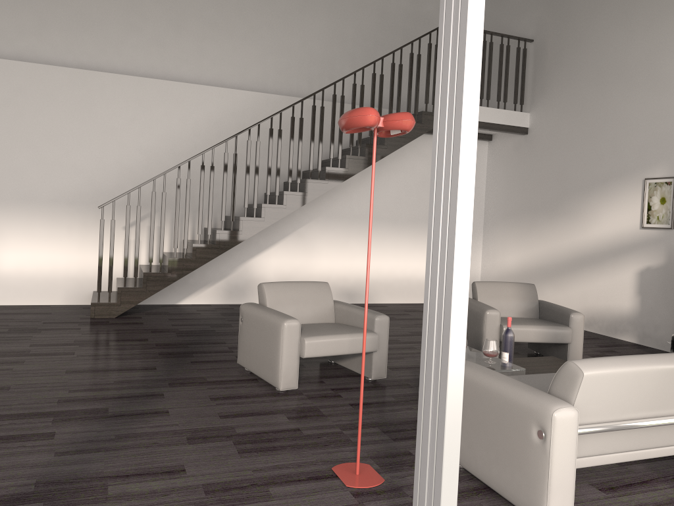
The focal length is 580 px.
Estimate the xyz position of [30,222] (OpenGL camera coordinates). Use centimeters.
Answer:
(-381, 10, -726)

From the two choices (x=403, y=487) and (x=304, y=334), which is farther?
(x=304, y=334)

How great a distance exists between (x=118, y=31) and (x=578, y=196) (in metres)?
6.87

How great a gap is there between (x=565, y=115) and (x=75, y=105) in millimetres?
6496

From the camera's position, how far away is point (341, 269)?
879 centimetres

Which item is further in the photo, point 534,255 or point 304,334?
point 534,255

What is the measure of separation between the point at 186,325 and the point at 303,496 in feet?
13.5

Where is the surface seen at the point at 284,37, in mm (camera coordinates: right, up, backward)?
(-851, 3091, -9373)

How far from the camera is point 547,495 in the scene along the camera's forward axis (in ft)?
7.91

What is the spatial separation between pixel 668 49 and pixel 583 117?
4.44 ft

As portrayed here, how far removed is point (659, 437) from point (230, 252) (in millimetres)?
6227

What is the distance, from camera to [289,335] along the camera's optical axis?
13.6 ft

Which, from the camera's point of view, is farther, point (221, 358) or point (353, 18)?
point (353, 18)

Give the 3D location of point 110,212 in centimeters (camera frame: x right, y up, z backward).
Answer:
(-294, 23, -759)

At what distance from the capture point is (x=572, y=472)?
7.99 feet

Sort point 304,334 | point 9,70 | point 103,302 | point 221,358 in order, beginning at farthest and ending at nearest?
1. point 9,70
2. point 103,302
3. point 221,358
4. point 304,334

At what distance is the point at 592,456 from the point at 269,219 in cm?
523

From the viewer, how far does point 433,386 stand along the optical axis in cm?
172

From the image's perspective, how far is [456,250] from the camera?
5.39 feet

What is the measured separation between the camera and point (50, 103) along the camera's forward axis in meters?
7.29

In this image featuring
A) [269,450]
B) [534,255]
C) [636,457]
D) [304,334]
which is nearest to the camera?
[636,457]

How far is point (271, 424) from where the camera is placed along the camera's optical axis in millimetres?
3544

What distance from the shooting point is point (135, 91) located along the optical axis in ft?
25.1
